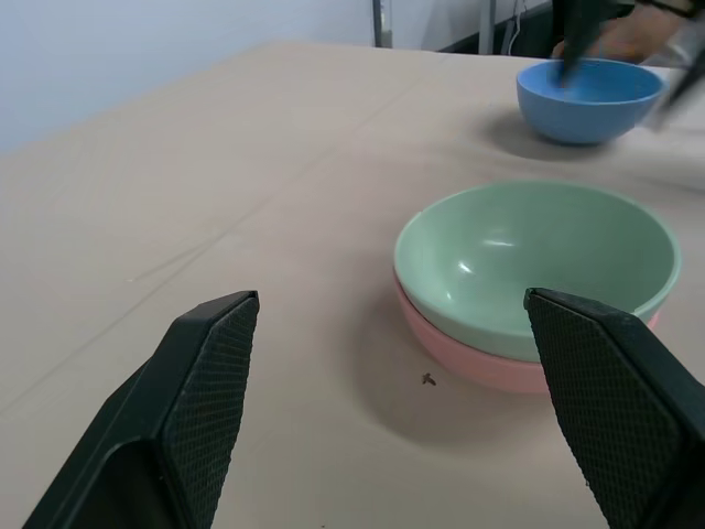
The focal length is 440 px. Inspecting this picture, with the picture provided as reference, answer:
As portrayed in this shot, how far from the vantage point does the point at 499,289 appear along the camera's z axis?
0.277m

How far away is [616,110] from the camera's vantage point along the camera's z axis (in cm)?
38.4

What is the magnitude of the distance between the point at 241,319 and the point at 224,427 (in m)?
0.023

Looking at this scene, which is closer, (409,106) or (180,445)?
(180,445)

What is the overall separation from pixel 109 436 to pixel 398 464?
7.02 inches

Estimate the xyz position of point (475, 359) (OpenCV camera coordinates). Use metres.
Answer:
(0.060, 0.046, 0.213)

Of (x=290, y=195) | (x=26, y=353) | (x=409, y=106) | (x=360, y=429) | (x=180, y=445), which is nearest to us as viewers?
(x=180, y=445)

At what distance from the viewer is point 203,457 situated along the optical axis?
0.067 metres

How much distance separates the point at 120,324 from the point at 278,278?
0.379 ft

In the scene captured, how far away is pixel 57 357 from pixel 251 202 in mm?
202

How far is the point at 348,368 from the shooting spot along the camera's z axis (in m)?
0.255

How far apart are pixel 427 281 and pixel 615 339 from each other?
19.8cm

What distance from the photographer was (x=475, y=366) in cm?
21.8

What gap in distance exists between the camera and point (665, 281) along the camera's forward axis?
205 mm

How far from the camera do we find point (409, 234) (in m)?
0.265

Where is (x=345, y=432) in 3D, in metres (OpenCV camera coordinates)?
(-0.004, 0.087, 0.226)

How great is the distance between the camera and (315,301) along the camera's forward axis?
11.84 inches

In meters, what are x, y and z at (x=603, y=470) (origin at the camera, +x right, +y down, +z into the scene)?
(0.042, 0.034, 0.072)

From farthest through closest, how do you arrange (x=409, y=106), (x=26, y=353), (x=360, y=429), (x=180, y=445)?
(x=409, y=106)
(x=26, y=353)
(x=360, y=429)
(x=180, y=445)

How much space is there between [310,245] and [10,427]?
22.4 cm

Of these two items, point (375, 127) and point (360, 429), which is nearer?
point (360, 429)

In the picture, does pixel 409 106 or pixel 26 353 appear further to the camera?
pixel 409 106

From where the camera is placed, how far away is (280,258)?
1.129 feet
